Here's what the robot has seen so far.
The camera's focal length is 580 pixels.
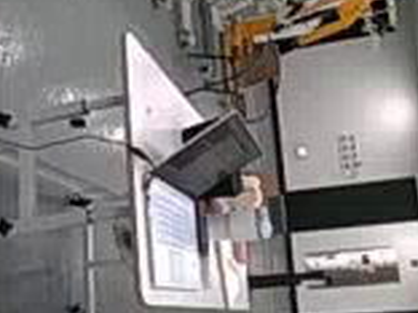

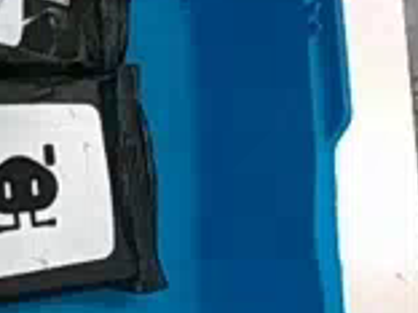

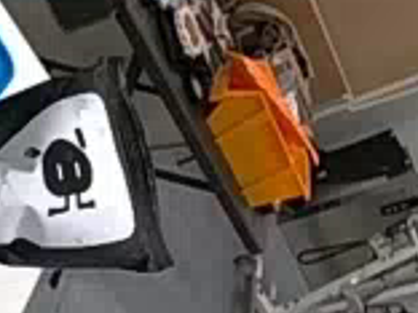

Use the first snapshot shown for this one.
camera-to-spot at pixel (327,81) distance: 25.9 feet.
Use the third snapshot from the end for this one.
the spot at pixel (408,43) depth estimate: 25.4 feet.
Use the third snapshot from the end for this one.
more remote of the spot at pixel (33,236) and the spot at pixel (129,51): The spot at pixel (33,236).
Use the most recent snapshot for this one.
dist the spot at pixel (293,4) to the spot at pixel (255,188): 7.8 feet.
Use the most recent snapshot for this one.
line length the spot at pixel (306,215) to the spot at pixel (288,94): 11.5 feet.
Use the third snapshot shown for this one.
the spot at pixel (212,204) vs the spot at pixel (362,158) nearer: The spot at pixel (212,204).
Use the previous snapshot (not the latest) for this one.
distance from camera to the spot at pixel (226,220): 0.9 feet.
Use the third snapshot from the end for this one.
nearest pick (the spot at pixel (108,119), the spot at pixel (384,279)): The spot at pixel (108,119).
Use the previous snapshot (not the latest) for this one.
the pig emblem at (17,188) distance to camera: 0.6 feet.
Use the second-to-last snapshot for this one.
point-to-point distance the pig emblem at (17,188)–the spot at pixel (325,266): 0.4 feet.
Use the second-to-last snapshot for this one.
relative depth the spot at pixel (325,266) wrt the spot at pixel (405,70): -0.7 feet.
